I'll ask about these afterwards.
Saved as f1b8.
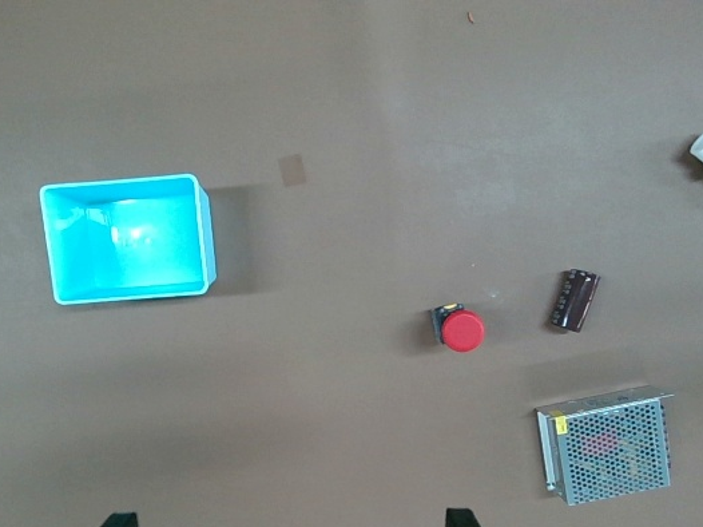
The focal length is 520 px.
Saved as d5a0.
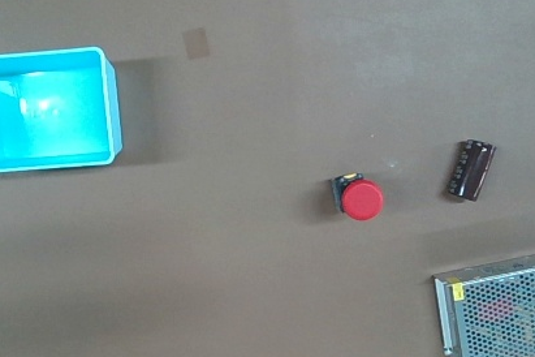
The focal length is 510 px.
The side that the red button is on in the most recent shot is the right.
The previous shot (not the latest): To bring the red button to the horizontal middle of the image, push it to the left.
